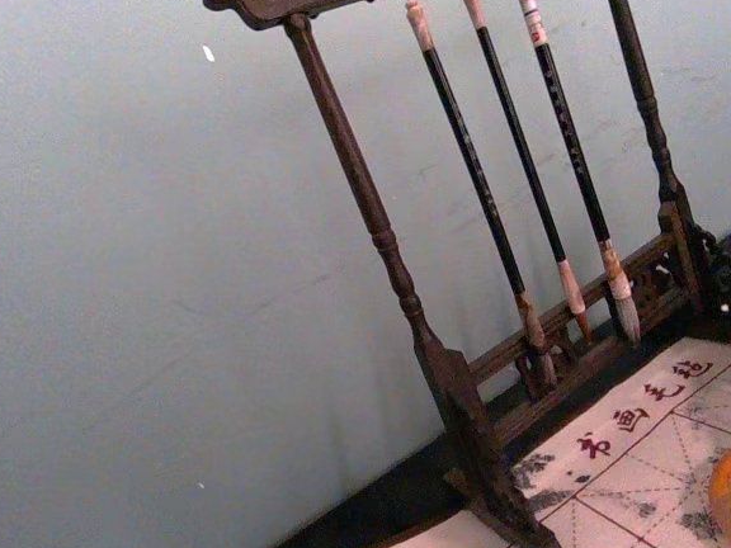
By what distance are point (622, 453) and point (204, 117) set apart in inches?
13.37

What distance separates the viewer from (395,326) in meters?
0.403

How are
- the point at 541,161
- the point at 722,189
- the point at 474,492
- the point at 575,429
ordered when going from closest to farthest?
the point at 474,492 → the point at 575,429 → the point at 541,161 → the point at 722,189

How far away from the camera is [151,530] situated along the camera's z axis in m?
0.356

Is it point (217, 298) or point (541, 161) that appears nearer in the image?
point (217, 298)

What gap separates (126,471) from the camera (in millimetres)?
347

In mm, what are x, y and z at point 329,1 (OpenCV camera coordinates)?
(-17, -127, 231)

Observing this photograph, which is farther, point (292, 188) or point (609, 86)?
point (609, 86)

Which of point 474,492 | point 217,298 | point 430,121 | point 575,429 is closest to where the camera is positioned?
point 474,492

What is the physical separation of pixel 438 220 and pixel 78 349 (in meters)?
0.279

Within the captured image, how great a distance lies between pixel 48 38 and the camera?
0.305 meters

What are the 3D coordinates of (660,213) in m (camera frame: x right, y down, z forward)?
(0.208, -0.043, 0.347)

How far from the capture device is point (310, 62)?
216mm

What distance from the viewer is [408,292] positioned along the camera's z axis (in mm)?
238

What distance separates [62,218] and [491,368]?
0.925 feet

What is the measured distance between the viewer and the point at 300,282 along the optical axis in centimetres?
37.5

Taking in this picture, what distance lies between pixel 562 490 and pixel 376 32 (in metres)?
0.339

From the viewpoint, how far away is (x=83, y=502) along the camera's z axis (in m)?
0.339

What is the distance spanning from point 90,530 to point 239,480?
0.101 m

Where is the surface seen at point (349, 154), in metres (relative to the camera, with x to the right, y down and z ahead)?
(-0.007, -0.053, 0.222)

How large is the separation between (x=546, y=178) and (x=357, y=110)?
18.7 cm

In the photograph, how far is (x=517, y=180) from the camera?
1.433 ft

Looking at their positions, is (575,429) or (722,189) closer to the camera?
(575,429)
